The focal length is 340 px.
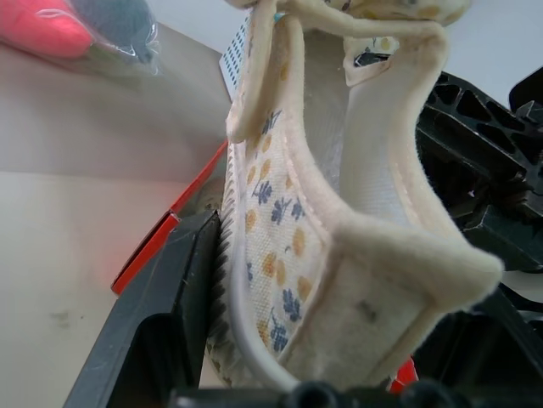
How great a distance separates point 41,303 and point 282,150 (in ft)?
0.554

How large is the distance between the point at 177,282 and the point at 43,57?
299 mm

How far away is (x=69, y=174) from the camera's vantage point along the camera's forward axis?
0.231m

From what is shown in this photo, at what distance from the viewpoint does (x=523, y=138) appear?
10.1cm

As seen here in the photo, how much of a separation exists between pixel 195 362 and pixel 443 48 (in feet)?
0.279

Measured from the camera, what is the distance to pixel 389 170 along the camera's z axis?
0.213 ft

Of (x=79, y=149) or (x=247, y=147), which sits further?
(x=79, y=149)

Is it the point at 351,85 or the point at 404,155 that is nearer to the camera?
the point at 404,155

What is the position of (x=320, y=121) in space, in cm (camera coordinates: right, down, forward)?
(1.5, -2.6, 10.5)

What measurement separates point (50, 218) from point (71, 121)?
0.103 m

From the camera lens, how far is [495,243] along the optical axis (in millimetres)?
102

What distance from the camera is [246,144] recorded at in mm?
83

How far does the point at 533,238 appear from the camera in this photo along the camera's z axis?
0.333 ft

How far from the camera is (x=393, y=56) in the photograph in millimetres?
83

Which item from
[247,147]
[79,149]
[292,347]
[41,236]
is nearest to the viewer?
[292,347]

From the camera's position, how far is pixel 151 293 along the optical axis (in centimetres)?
6.3

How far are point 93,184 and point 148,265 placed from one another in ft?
0.657

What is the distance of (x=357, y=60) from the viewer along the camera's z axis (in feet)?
0.329

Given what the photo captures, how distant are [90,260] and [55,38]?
0.183m

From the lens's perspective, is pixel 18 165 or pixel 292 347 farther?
pixel 18 165

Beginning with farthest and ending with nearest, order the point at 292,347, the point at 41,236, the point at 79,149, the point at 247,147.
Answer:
the point at 79,149 → the point at 41,236 → the point at 247,147 → the point at 292,347

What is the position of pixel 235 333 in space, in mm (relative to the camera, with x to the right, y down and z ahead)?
(-7, 26, 68)

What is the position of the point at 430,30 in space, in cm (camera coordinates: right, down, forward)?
(3.5, -3.8, 7.3)
